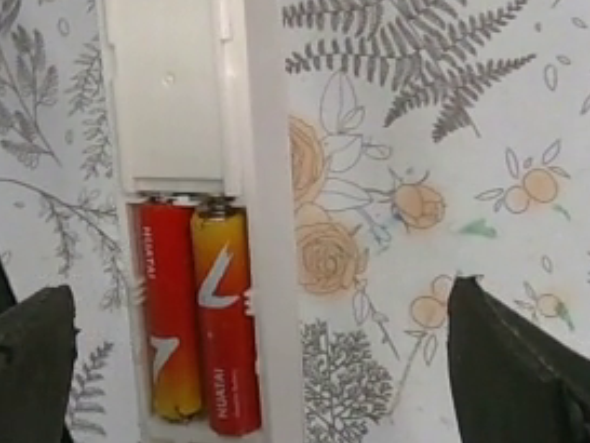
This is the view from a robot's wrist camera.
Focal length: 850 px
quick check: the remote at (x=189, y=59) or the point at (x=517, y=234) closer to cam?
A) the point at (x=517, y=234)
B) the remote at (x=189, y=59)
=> B
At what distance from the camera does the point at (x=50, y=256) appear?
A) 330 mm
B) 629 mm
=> A
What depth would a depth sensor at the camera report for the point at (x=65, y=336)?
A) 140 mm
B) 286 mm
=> A
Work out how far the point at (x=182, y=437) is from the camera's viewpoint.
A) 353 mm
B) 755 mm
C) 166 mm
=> C
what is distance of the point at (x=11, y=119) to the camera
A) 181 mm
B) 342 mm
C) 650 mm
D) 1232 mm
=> B
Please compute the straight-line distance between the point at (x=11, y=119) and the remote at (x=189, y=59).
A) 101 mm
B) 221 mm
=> B
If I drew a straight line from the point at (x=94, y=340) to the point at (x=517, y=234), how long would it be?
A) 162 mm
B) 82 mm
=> A
